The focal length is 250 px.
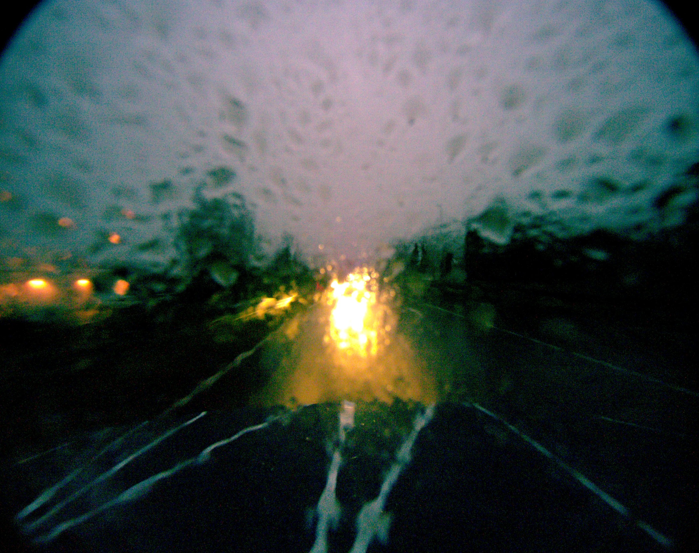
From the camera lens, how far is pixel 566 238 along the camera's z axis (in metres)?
35.7

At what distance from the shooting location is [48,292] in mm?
26495

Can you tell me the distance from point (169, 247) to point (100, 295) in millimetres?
33410

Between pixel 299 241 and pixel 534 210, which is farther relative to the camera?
pixel 299 241

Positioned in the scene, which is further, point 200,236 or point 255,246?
point 255,246

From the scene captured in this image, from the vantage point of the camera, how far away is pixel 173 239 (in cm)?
1106

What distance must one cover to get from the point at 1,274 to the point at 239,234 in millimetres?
29670

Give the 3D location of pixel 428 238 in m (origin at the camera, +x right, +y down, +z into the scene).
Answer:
(10.13, -5.32, 32.22)

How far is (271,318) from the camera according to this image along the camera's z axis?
10.8 meters

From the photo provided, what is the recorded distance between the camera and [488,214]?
18.0 metres

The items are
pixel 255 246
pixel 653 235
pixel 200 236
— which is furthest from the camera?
pixel 653 235

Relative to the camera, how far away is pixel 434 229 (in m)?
32.1

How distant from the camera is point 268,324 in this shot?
984 centimetres

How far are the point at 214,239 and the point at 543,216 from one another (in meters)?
46.4

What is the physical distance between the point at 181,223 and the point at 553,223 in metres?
49.2

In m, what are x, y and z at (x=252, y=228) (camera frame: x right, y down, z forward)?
(-4.64, -2.39, 11.62)

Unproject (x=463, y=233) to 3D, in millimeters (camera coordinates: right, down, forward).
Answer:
(25242, -10175, 55229)

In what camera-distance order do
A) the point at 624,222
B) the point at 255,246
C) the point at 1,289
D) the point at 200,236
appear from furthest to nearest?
the point at 624,222 > the point at 1,289 > the point at 255,246 > the point at 200,236

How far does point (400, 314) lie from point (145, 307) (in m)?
27.8

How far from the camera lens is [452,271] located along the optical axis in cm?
5239

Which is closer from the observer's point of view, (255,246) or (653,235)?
(255,246)

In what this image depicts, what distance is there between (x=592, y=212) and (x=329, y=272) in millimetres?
42262

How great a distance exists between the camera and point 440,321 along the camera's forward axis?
8911mm
